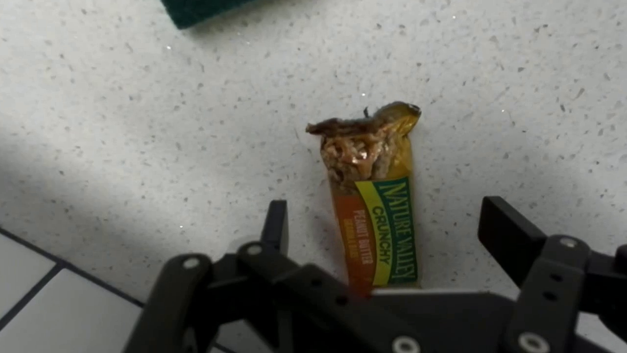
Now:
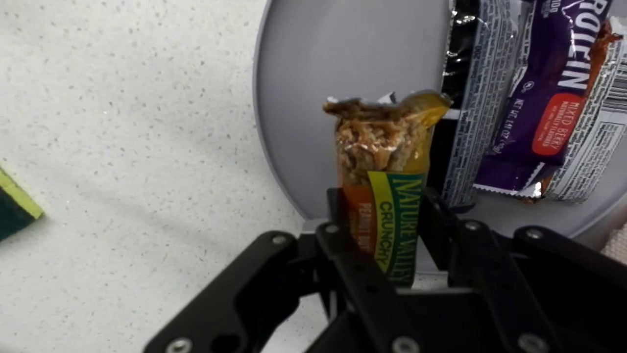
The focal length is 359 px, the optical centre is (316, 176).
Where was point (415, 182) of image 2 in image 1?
moved
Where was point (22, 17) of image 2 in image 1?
out of view
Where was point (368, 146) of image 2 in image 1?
moved
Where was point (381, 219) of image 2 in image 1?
moved
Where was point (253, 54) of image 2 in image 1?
out of view
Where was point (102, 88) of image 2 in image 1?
out of view
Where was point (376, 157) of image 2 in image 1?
moved
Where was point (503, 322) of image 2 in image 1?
on the gripper
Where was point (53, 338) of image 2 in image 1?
hidden
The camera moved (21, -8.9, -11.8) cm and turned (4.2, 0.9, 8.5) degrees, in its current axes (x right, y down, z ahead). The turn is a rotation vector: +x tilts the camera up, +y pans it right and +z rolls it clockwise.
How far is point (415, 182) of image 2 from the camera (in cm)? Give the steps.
Match in image 1: it moved, so can't triangulate
Depth: about 15.4 cm
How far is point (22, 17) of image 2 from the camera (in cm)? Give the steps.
Match in image 1: out of view, so can't triangulate
Depth: about 22.0 cm
